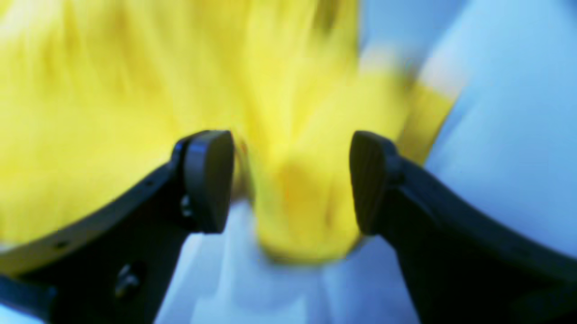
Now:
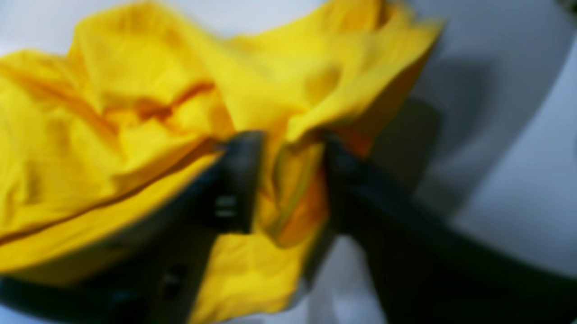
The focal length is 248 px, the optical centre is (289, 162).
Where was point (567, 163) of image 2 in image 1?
out of view
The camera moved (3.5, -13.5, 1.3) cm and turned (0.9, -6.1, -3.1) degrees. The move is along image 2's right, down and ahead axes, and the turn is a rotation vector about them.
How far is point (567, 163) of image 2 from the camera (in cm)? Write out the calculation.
Same point in image 1: out of view, so can't triangulate
Estimated depth ≈ 15.0 cm
